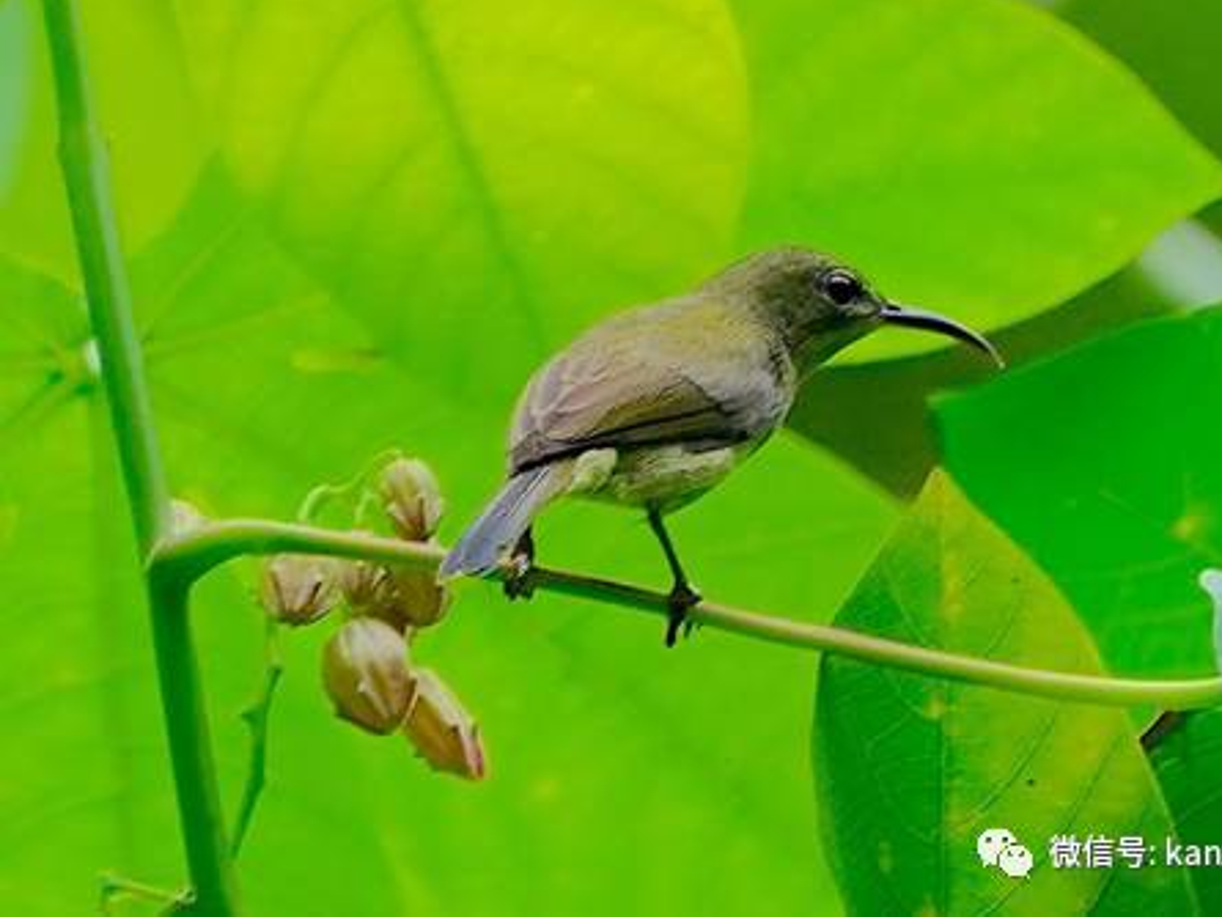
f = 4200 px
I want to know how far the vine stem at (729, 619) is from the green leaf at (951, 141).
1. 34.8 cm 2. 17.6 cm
2.
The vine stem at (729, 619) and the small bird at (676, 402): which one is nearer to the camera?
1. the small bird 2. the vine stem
2.
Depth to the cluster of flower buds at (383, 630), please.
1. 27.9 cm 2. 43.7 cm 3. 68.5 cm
3.
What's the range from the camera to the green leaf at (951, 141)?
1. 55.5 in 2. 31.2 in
2.
